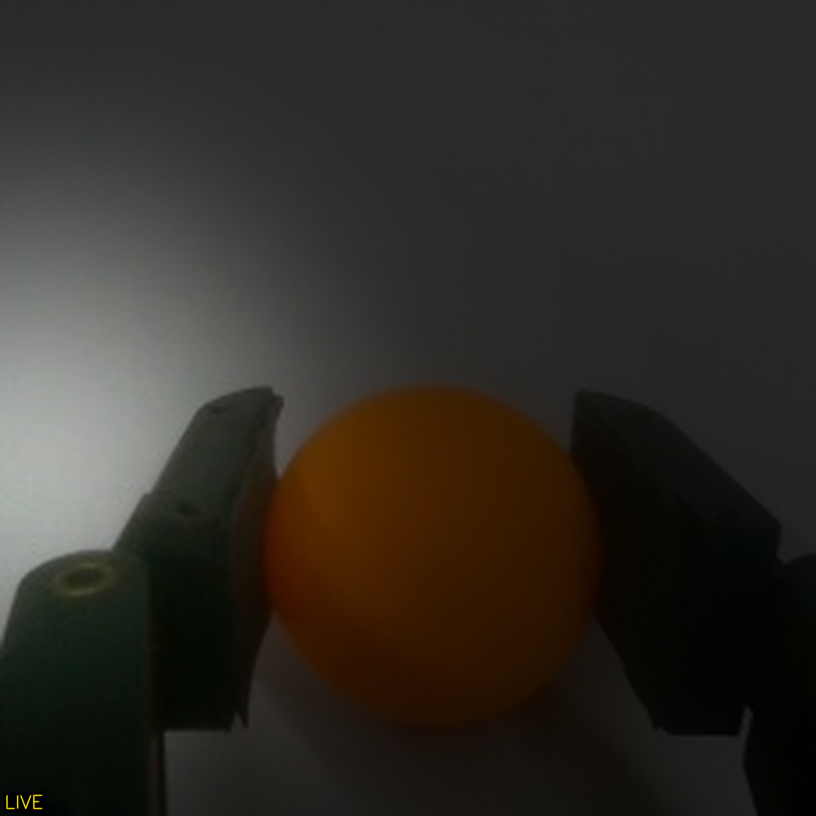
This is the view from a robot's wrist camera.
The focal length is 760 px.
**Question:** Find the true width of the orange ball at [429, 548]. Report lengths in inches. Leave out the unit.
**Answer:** 1.4

